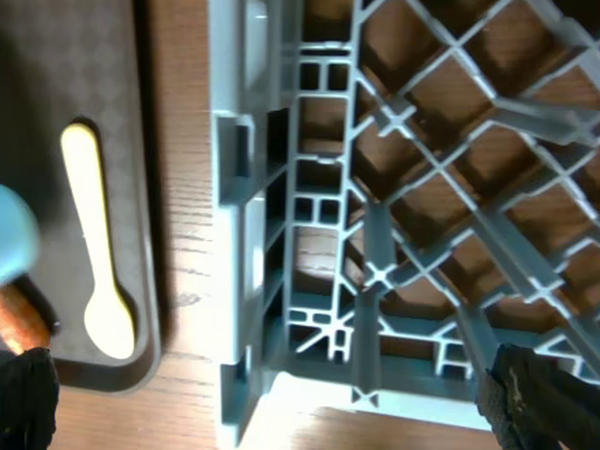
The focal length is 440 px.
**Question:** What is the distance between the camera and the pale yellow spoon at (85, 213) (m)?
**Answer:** 0.259 meters

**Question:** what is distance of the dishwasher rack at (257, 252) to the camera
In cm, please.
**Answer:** 18.2 centimeters

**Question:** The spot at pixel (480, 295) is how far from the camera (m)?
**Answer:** 0.252 meters

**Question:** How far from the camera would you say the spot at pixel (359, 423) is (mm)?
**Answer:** 293 millimeters

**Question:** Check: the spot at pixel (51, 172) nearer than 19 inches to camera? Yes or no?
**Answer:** yes

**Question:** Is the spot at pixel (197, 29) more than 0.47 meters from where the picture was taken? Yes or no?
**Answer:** no

